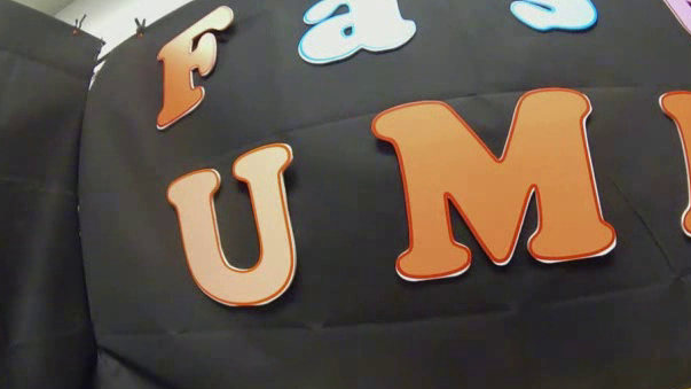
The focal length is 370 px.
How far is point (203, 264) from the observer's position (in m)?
0.731

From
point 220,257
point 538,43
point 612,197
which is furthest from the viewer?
point 220,257

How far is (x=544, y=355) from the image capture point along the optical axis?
528 millimetres

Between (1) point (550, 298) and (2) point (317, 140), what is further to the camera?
(2) point (317, 140)

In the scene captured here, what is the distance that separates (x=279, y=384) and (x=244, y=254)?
0.319m

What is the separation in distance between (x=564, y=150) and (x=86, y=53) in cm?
140.0

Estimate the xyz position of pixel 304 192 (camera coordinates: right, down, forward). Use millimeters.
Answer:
(-75, -6, 666)

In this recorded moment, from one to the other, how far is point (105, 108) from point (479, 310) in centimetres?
115.3

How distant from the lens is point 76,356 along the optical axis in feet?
2.209

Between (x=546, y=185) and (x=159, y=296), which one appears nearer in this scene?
(x=546, y=185)

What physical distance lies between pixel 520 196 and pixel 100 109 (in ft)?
3.748

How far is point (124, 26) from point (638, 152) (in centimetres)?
149.8

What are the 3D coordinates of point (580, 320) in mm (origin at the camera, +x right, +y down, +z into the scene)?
(420, 232, 517)

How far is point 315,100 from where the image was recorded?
69.4 centimetres

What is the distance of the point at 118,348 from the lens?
2.488 ft

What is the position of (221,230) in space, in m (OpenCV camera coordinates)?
(-0.256, 0.076, 0.727)

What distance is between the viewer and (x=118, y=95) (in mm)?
920

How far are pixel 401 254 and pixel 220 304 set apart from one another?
40.1 cm

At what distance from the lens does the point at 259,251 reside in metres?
0.692

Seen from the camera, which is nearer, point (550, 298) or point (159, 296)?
point (550, 298)

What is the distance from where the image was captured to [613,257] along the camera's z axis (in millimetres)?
500

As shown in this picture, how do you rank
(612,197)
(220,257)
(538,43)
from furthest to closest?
1. (220,257)
2. (538,43)
3. (612,197)

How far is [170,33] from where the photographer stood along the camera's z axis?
90.7cm
